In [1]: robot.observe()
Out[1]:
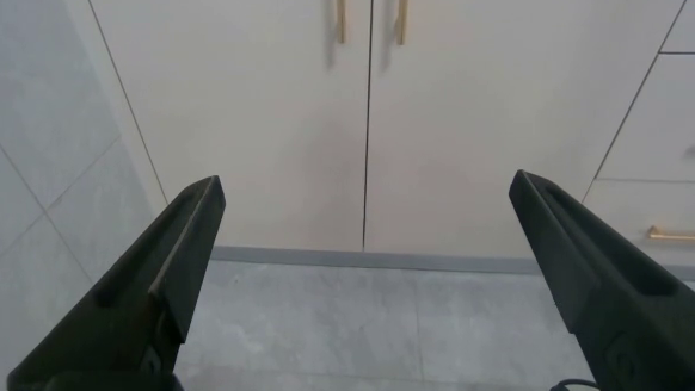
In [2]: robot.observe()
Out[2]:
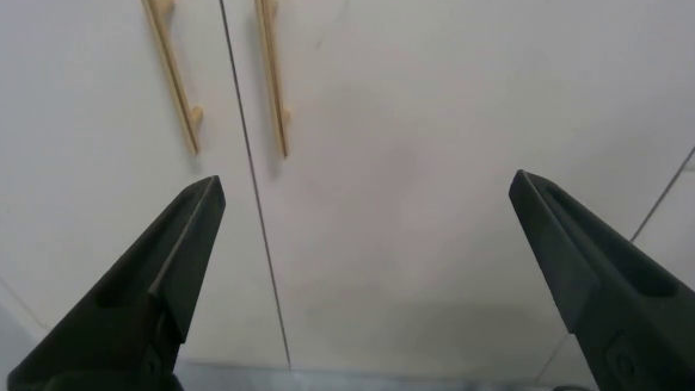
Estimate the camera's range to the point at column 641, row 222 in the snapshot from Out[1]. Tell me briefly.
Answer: It's about 80.2 cm away.
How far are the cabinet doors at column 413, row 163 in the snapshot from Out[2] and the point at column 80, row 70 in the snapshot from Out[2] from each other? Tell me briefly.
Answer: 29.0 cm or so.
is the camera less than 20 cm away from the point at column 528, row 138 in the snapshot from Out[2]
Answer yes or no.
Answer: No
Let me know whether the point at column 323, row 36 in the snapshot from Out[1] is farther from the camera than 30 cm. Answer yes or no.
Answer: Yes
